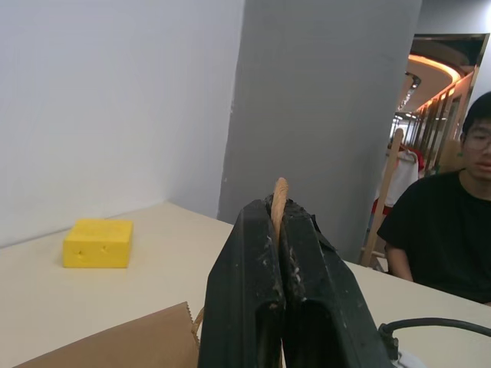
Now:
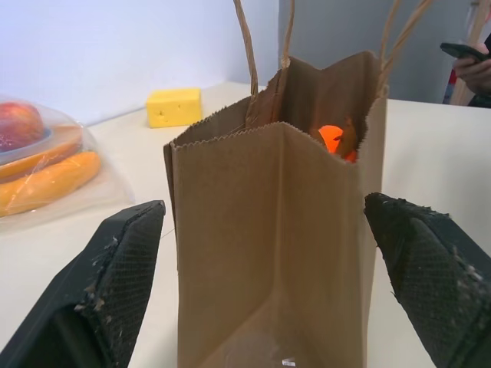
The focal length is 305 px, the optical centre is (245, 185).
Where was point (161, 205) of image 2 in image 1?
out of view
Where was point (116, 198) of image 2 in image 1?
out of view
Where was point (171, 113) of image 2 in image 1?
[93, 254]
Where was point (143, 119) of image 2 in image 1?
[58, 252]
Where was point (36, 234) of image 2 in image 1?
out of view
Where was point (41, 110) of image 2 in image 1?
out of view
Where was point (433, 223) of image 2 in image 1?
on the gripper
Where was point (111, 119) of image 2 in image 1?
[18, 245]
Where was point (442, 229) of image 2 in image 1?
on the gripper
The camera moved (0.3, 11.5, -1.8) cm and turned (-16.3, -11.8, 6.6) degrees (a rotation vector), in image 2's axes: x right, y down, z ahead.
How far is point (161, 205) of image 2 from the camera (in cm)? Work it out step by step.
In image 1: out of view, so can't triangulate
Depth by eye ≈ 10.1 cm
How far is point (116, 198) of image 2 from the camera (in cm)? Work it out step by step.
In image 1: out of view, so can't triangulate
Depth by eye ≈ 35.6 cm
